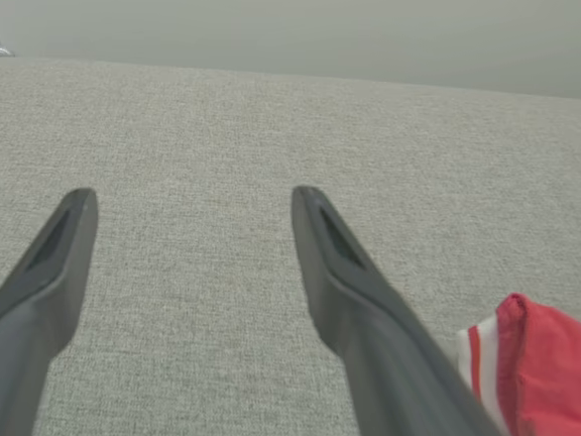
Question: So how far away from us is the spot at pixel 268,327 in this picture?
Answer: Depth: 23 centimetres.

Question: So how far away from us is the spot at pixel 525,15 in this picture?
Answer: Depth: 65 centimetres.

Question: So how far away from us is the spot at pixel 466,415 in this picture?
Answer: Depth: 7 centimetres.

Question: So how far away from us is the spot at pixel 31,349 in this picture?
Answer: Depth: 7 centimetres.

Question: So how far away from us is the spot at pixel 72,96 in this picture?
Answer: Depth: 35 centimetres.

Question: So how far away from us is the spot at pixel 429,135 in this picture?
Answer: Depth: 38 centimetres.

